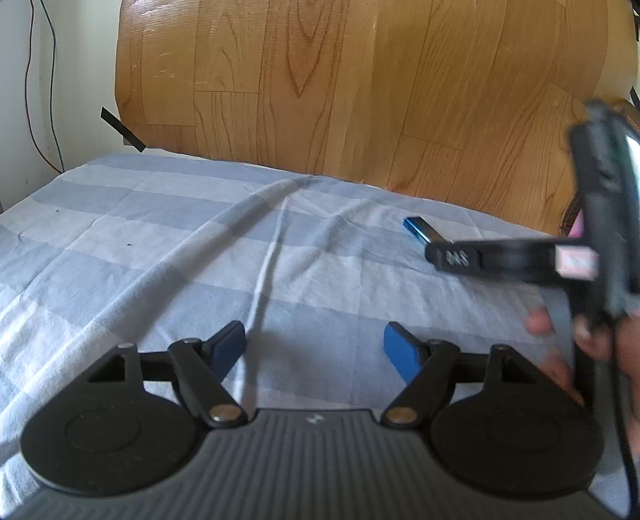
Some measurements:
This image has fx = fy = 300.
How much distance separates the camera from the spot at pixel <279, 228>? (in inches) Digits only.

9.9

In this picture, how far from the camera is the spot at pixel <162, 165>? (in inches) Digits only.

13.6

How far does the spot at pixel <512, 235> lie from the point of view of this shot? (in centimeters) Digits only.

32.1

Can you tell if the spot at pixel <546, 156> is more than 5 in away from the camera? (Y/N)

Y

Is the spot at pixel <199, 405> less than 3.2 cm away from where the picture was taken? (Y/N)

N

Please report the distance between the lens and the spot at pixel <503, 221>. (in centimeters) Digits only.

35.6

